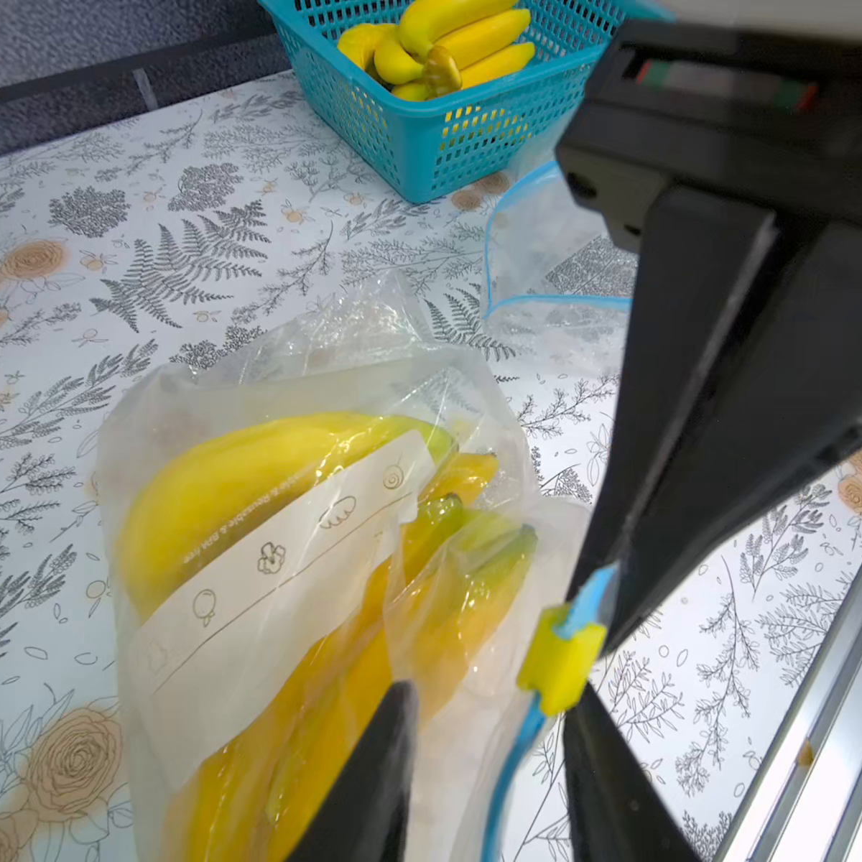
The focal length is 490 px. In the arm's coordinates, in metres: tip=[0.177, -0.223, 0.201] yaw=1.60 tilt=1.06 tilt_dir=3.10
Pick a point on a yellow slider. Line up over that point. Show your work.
Yellow slider: pixel (562, 660)
Where the gripper would land: (438, 744)
Gap right in the image ≈ 0.012 m
Gap up in the image ≈ 0.005 m
Image right, in the arm's axes = (cos(yaw), sin(yaw)) = (cos(1.60), sin(1.60)) = (-0.029, 1.000)
Image up, in the arm's axes = (-sin(yaw), cos(yaw)) = (-1.000, -0.029)
Move = gap right × image right + gap up × image up = 0.012 × (-0.029, 1.000) + 0.005 × (-1.000, -0.029) = (-0.005, 0.012) m
Goal = tip + move = (0.177, -0.223) + (-0.005, 0.012) = (0.172, -0.211) m
Length of the move = √((-0.005)² + 0.012²) = 0.013 m
Lined up already (within 0.02 m)? 0.013 < 0.02, so yes
